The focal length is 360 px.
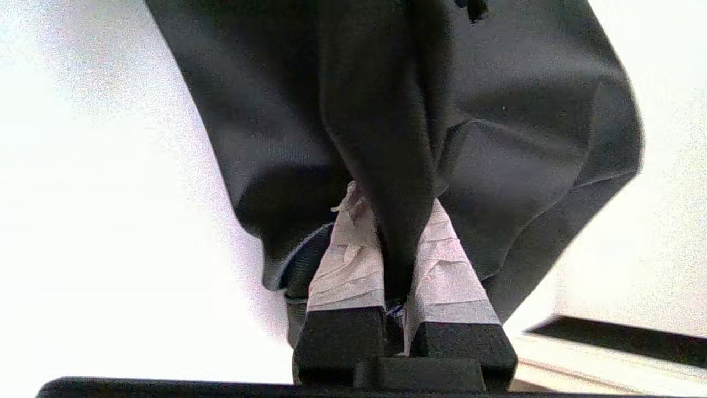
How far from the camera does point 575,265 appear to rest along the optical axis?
1.568 ft

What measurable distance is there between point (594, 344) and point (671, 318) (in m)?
0.09

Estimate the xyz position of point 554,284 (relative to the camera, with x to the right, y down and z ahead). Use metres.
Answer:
(0.276, 0.113, 0.490)

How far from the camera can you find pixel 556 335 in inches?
18.24

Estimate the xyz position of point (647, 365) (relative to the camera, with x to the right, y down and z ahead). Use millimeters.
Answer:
(320, 178, 386)

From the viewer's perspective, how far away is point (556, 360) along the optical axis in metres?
0.44

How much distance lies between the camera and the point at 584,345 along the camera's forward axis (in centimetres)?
43.5

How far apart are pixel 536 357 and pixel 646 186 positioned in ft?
0.83

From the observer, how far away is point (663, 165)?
16.57 inches

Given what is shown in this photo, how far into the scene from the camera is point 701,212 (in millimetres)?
396

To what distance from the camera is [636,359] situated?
39.6 centimetres

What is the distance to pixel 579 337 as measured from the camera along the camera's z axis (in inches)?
17.59

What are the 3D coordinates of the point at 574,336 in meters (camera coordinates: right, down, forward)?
(0.281, 0.171, 0.452)

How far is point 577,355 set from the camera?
1.416ft
